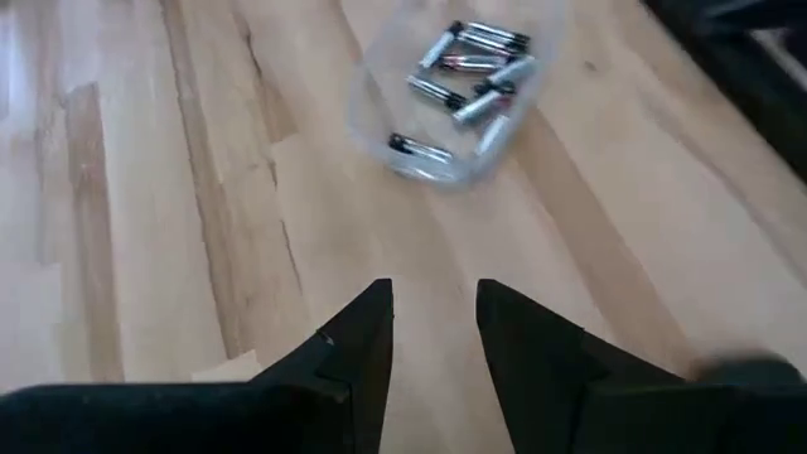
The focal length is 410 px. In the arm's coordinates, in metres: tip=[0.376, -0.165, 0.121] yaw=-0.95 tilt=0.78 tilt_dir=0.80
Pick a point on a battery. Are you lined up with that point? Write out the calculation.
Battery: at (407, 145)
Going straight down, the gripper lands at: (459, 351)
Offset right in the image ≈ -0.026 m
Offset up in the image ≈ 0.128 m
Image right, in the arm's axes = (cos(yaw), sin(yaw)) = (cos(-0.95), sin(-0.95)) = (0.582, -0.813)
Image up, in the arm's axes = (-sin(yaw), cos(yaw)) = (0.813, 0.582)
Move = offset right × image right + offset up × image up = -0.026 × (0.582, -0.813) + 0.128 × (0.813, 0.582) = (0.089, 0.096) m
Target = tip + move = (0.376, -0.165) + (0.089, 0.096) = (0.465, -0.069) m
Distance to move = √(0.089² + 0.096²) = 0.131 m
Lined up (within 0.02 m)? 0.131 ≥ 0.02, so no
